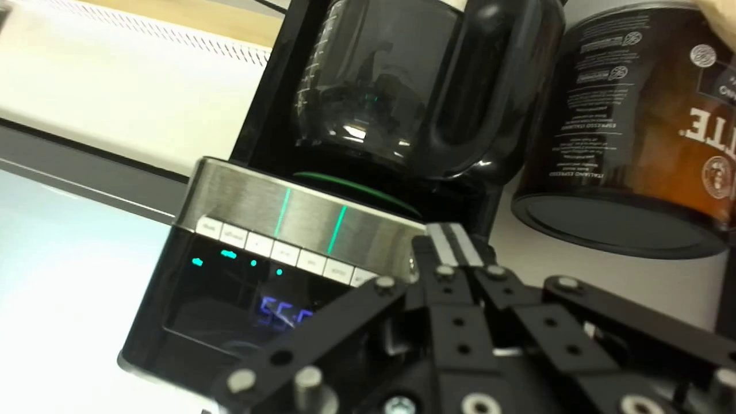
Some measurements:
Tell me the distance from the viewpoint to the spot at pixel 39,66. (Unit: centimetres) Roughly is fine. Return JSON.
=> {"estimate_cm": 63}
Need depth of the spot at pixel 146,245 from the camera. (Unit: centimetres) Roughly is fine. Return JSON.
=> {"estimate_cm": 67}
Which is closer to the camera if you compare the spot at pixel 568,269 and the spot at pixel 299,151? Return JSON.
=> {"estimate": "spot at pixel 299,151"}
does the spot at pixel 681,49 sit further than 20 cm away from the lens
Return JSON.
=> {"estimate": true}
